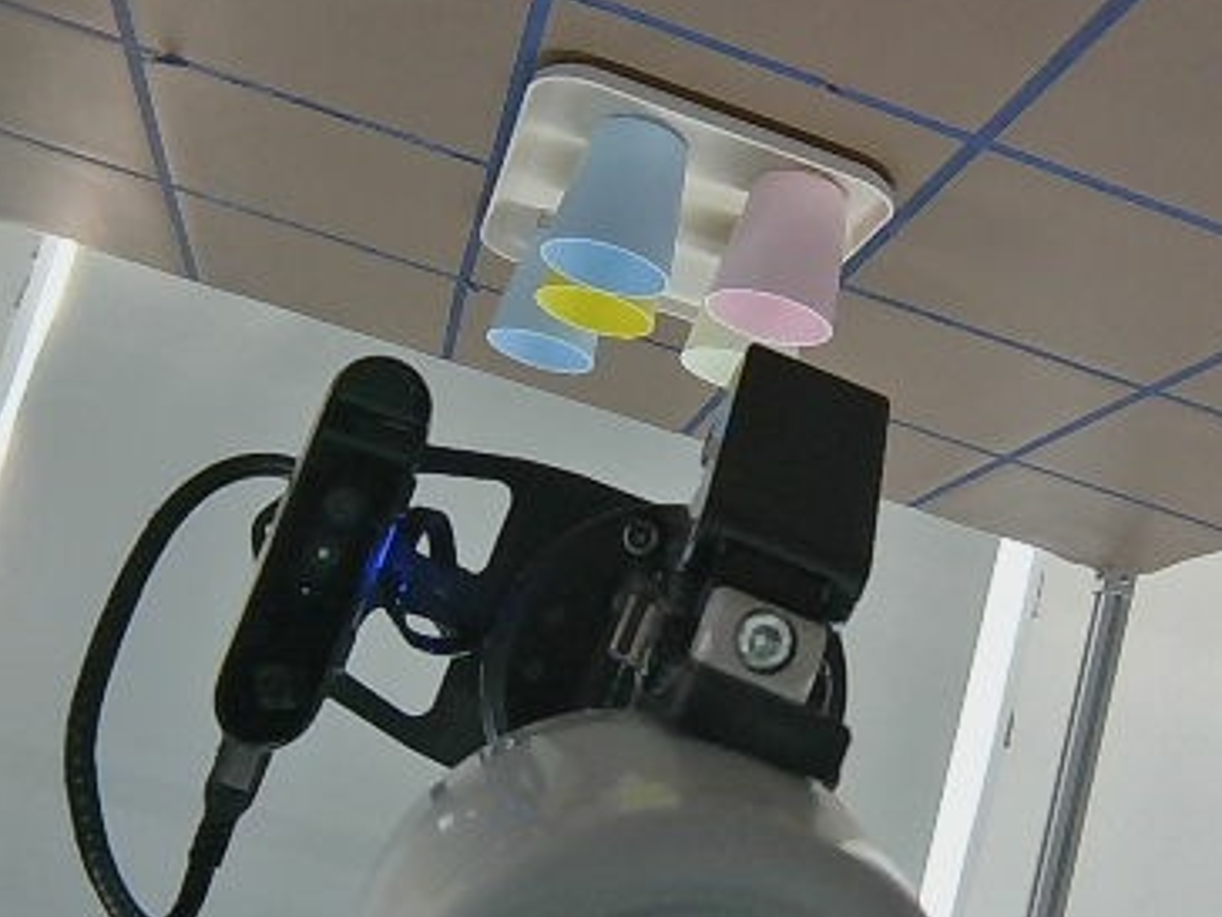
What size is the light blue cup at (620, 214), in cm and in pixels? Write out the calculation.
Actual size: about 9.6 cm
Endpoints: (597, 286), (651, 124)
Size in the image = sqrt((651 - 597)^2 + (286 - 124)^2) = 171 px
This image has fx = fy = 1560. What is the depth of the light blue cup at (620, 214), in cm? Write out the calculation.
Distance = focal length * actual size / size in the image = 1560 * 9.6 / 171 = 87.6 cm
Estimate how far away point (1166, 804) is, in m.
2.70
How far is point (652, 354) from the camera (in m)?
1.29
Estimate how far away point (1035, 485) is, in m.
1.36
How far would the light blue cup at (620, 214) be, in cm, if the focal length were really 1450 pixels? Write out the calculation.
Distance = focal length * actual size / size in the image = 1450 * 9.6 / 171 = 81.4 cm
